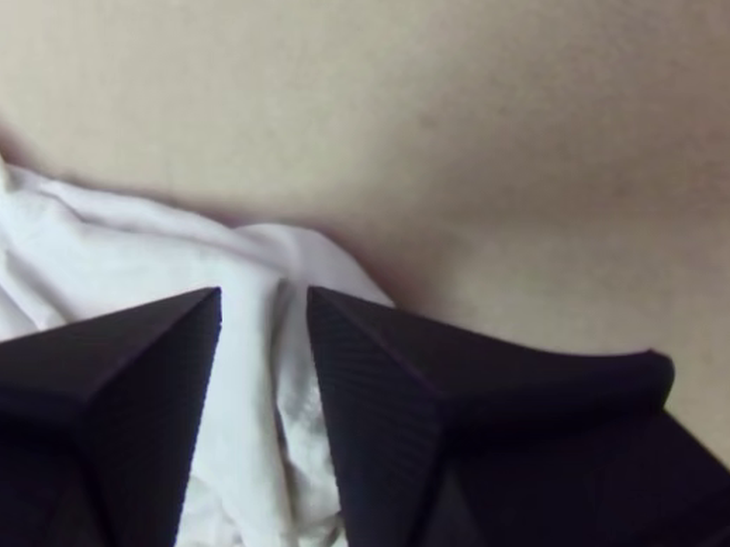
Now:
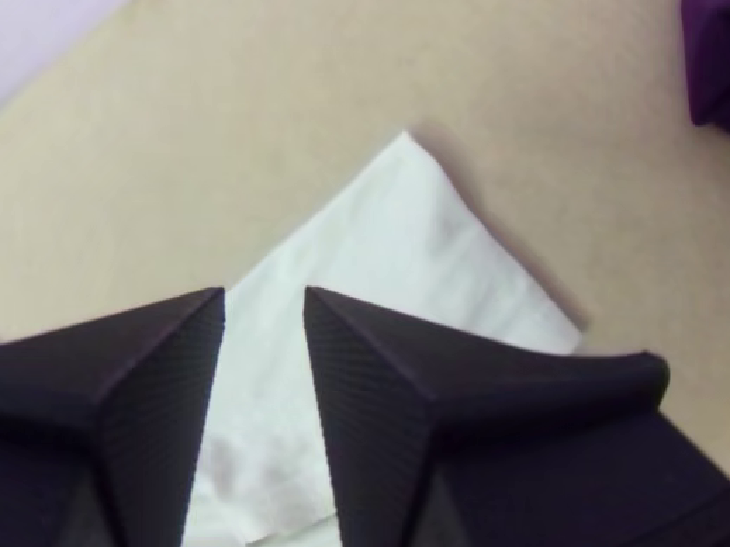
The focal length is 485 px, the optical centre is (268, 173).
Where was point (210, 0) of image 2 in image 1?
out of view
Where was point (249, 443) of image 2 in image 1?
[51, 66]
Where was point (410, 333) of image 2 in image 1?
on the gripper
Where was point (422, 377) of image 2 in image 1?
on the gripper
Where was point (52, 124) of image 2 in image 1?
out of view
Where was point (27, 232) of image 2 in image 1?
out of view
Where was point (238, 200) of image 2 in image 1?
out of view
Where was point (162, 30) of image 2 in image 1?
out of view
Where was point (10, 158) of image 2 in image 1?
out of view
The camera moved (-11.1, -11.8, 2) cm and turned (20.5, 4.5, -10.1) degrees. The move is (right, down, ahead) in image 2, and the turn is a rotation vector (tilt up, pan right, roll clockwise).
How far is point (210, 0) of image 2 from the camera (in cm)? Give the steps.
In image 1: out of view, so can't triangulate
Depth by eye ≈ 26.7 cm
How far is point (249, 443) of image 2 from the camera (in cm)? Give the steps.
In image 1: (51, 66)
Lens distortion: too large to triangulate
Depth by eye ≈ 19.6 cm
